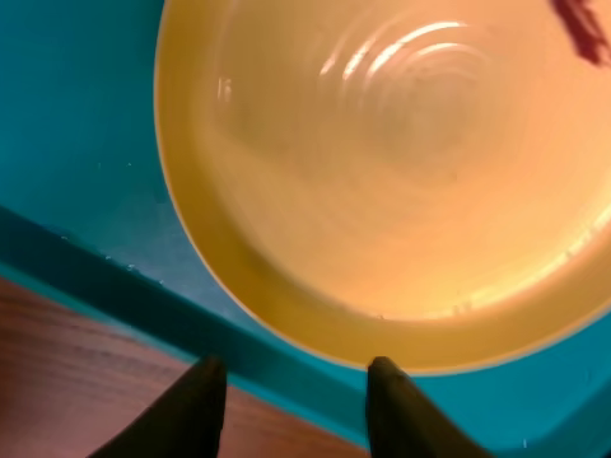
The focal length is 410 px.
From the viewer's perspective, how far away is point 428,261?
0.163 metres

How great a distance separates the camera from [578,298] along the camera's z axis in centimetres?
17.7

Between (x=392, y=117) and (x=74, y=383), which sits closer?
(x=392, y=117)

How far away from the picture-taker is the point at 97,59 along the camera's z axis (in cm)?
12.7

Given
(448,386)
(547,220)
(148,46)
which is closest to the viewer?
(148,46)

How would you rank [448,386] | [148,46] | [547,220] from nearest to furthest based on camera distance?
[148,46] → [547,220] → [448,386]

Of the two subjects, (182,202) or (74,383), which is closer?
(182,202)

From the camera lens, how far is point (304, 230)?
0.153 metres

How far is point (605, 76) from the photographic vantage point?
14.6cm

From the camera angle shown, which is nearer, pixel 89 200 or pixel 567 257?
pixel 89 200

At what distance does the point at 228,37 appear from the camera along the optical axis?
0.416ft

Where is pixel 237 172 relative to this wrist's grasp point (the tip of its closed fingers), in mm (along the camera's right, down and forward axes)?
(-20, -53, 47)

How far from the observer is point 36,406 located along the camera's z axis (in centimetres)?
17.5

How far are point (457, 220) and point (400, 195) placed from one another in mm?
26

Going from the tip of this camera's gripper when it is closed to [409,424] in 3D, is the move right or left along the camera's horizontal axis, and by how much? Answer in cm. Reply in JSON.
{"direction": "right", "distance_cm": 1.9}

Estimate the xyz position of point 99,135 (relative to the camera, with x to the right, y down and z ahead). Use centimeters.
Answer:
(-6.8, -3.1, 13.5)

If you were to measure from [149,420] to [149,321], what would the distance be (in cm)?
9.5

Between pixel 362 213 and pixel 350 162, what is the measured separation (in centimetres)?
2.0

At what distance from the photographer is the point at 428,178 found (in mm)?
151

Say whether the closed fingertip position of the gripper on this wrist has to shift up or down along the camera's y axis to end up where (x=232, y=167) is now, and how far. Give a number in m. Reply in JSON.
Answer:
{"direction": "up", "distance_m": 0.055}

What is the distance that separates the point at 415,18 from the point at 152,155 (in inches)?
3.84

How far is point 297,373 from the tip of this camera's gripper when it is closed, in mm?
85

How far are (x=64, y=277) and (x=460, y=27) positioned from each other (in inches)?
6.25

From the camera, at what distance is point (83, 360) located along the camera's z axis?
17.0cm

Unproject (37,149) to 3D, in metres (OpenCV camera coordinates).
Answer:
(-0.090, -0.027, 0.135)

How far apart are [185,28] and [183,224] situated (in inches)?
2.43

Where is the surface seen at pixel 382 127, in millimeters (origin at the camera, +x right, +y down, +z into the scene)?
(26, -35, 142)
